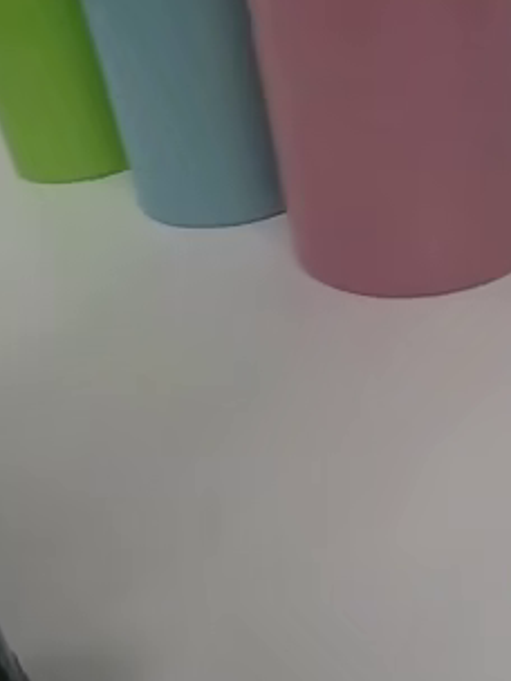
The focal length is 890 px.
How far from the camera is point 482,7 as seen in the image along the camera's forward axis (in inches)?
16.23

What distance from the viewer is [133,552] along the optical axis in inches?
14.59

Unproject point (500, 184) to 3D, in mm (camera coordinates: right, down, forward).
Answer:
(127, -82, 468)

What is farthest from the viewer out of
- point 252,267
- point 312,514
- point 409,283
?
point 252,267

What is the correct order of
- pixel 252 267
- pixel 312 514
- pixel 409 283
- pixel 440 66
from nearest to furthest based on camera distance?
pixel 312 514
pixel 440 66
pixel 409 283
pixel 252 267

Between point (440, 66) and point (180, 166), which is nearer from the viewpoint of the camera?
point (440, 66)

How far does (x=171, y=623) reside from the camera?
337mm

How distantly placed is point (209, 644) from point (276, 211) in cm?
34.4

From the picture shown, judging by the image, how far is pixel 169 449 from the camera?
42.2 centimetres

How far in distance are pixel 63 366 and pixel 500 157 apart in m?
0.26

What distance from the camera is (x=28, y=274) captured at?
1.951 feet

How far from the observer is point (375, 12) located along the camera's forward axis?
409 mm

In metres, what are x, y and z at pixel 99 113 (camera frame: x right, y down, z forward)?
(-0.123, -0.179, 0.683)

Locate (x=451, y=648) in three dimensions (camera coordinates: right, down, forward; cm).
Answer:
(6.7, 10.6, 31.2)

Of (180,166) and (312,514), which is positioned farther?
(180,166)

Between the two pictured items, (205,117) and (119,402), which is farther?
(205,117)

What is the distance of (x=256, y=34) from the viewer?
46.7 centimetres

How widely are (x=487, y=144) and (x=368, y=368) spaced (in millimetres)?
128

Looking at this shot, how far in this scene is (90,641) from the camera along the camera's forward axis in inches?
13.20

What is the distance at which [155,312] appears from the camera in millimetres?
526

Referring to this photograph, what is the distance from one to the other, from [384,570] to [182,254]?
0.972ft

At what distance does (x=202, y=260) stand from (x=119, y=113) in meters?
0.12

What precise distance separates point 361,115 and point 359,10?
0.172ft
